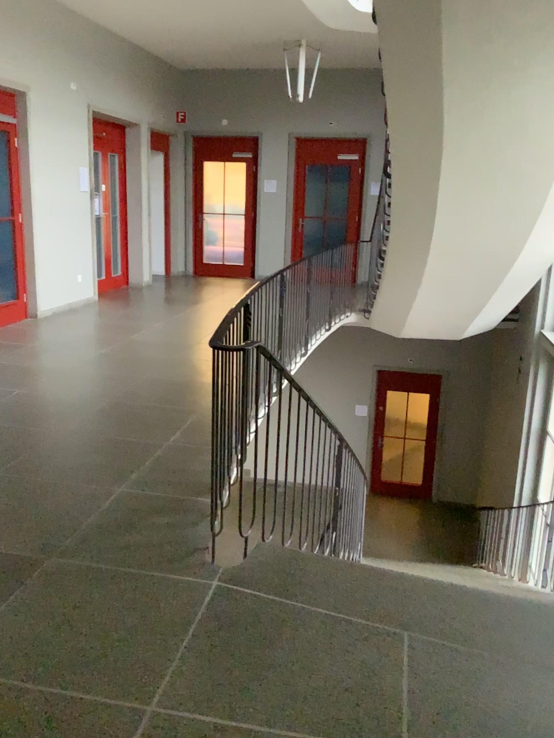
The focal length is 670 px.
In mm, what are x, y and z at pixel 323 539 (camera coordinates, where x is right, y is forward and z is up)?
(273, 4013, -1003)

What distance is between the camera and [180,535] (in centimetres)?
294

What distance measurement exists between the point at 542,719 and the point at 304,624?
2.58 feet

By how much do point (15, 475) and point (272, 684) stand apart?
6.46 ft

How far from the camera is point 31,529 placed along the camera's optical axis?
2.94m

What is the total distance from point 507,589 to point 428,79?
2835 mm

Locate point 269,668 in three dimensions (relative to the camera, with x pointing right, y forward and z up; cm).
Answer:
(-2, 215, -94)

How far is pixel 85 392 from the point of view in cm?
483

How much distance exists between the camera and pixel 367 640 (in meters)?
2.30

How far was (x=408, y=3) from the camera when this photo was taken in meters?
3.46

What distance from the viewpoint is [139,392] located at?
16.0 feet

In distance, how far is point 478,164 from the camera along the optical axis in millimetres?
4532

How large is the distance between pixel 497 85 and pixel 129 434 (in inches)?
117

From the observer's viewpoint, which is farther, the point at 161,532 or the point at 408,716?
the point at 161,532

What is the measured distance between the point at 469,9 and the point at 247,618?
3.06 metres

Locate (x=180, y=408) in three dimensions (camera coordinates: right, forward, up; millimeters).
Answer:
(-653, 4563, -270)

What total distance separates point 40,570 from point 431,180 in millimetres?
3493

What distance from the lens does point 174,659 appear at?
7.12 ft

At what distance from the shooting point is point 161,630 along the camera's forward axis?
2.30 m
